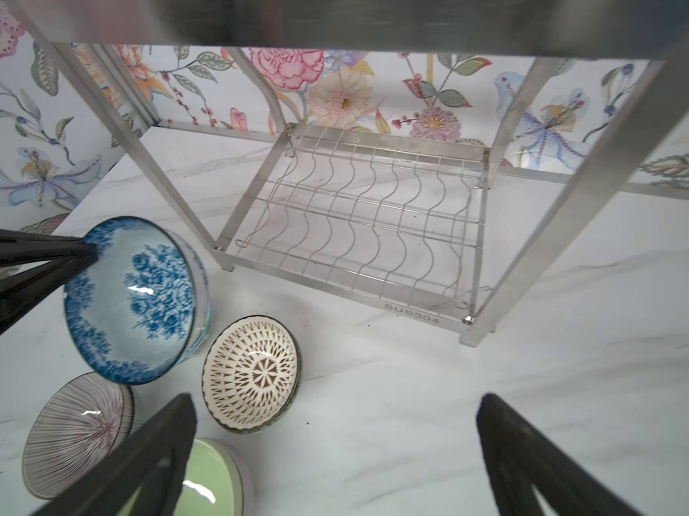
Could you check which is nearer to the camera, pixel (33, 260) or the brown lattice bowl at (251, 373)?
Pixel (33, 260) sits closer.
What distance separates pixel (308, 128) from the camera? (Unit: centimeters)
Depth: 56.4 centimeters.
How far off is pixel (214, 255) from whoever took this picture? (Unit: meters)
Approximately 0.442 meters.
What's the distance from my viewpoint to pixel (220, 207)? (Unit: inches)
That's 21.8 inches.
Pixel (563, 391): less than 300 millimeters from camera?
No
